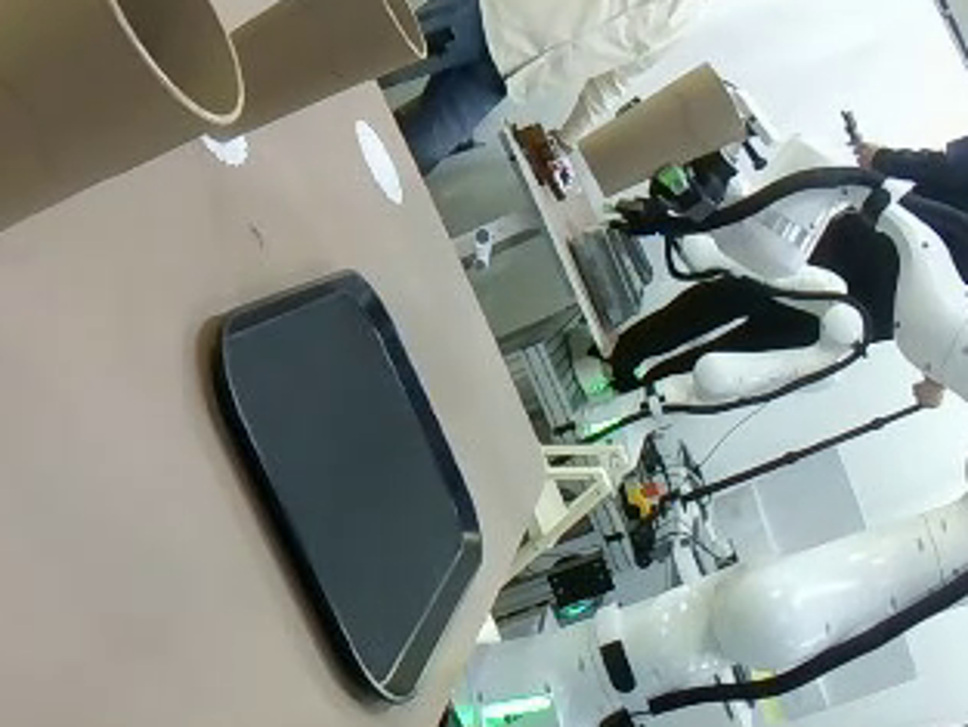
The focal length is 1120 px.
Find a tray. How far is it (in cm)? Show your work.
Pixel: (341, 471)
Opposite edges: (273, 298), (439, 647)
Apparent size = sqrt((439 - 273)**2 + (647 - 298)**2) = 386 px
Physical size ~ 26.4 cm
Distance = focal length * physical size / apparent size = 1120 * 26.4 / 386 = 76.6 cm
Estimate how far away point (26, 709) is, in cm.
40.3
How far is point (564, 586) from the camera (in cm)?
275.8
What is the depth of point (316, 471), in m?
0.715
